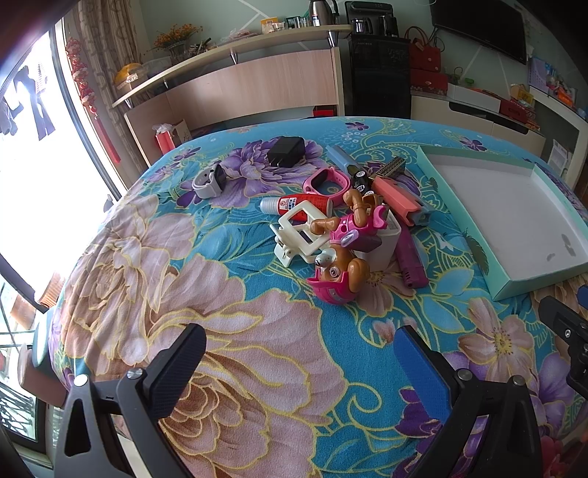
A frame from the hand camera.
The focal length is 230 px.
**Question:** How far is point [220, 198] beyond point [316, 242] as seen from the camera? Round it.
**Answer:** roughly 11 cm

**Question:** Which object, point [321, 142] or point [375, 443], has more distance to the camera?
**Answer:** point [321, 142]

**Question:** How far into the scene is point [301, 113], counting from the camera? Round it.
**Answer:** roughly 137 cm

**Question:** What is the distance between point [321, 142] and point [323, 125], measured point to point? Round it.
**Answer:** roughly 8 cm

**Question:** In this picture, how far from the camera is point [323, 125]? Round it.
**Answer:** roughly 38 cm

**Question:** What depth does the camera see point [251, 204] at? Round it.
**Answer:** roughly 26 cm

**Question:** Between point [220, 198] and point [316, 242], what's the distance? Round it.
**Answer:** roughly 18 cm

